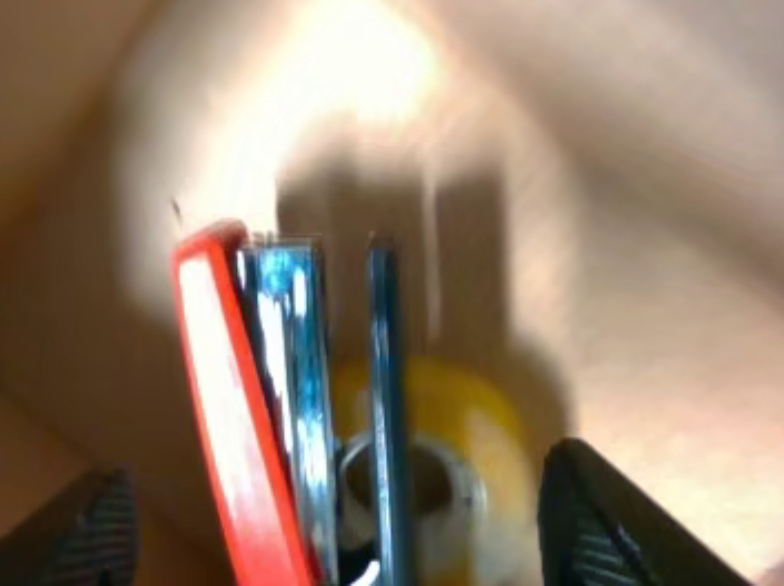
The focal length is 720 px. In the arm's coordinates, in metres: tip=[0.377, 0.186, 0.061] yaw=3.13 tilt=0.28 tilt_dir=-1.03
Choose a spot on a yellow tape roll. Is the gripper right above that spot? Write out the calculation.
Yellow tape roll: pixel (471, 467)
Going straight down, the gripper lands at: (353, 380)
Gap right in the image: about 0.024 m
Gap up in the image: about -0.019 m
Image right, in the arm's axes = (cos(yaw), sin(yaw)) = (cos(3.13), sin(3.13)) = (-1.000, 0.012)
Image up, in the arm's axes = (-sin(yaw), cos(yaw)) = (-0.012, -1.000)
Move = gap right * image right + gap up * image up = 0.024 * (-1.000, 0.012) + (-0.019) * (-0.012, -1.000) = (-0.024, 0.019) m
Goal = tip + move = (0.377, 0.186) + (-0.024, 0.019) = (0.353, 0.205) m
Distance to move = sqrt((-0.024)^2 + 0.019^2) = 0.031 m
Lined up (within 0.02 m)? 0.031 >= 0.02, so no
